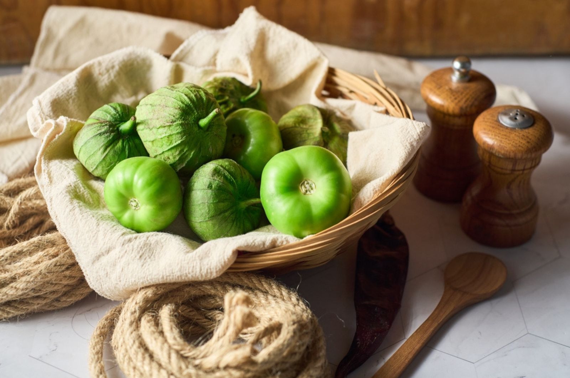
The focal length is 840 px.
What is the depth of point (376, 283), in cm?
59.6
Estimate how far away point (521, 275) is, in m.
0.617
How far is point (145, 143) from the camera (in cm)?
58.3
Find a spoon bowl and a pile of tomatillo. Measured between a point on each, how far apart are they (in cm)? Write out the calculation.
Spoon bowl: pixel (475, 274), depth ~ 60.6 cm
Pile of tomatillo: pixel (219, 161), depth ~ 57.1 cm
Offset in the image plane ~ 19.8 cm
Depth offset = 60.6 - 57.1 = 3.5 cm
Total distance = sqrt(offset in the image plane**2 + depth offset**2) = sqrt(19.8**2 + 3.5**2) = 20.1 cm
